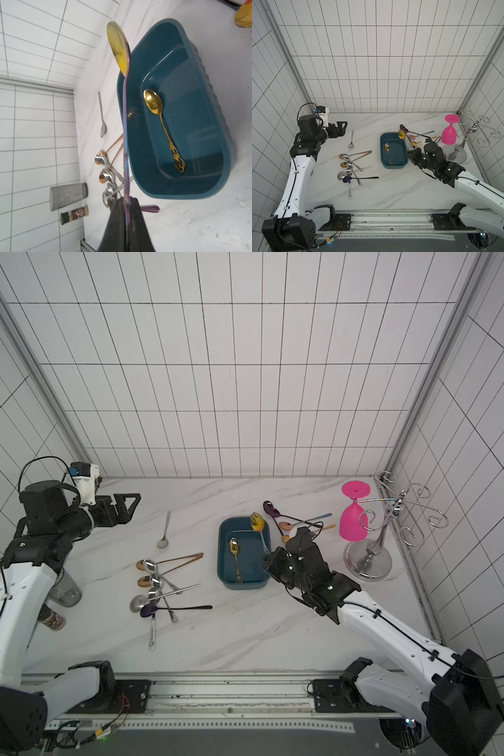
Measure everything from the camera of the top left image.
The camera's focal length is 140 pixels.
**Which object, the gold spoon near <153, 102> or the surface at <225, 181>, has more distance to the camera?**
The gold spoon near <153, 102> is the farther one.

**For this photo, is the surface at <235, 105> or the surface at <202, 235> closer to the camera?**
The surface at <235, 105> is closer.

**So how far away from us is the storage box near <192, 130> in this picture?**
23.7 centimeters, roughly.

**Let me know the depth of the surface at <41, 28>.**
The camera is 48.6 centimeters from the surface at <41, 28>.

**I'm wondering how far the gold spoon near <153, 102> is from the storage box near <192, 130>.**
Best guess: 8.8 centimeters.

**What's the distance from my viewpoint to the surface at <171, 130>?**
26.8 centimeters or so.

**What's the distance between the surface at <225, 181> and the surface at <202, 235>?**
Approximately 13.5 centimeters.

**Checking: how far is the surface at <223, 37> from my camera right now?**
Roughly 20.5 centimeters.

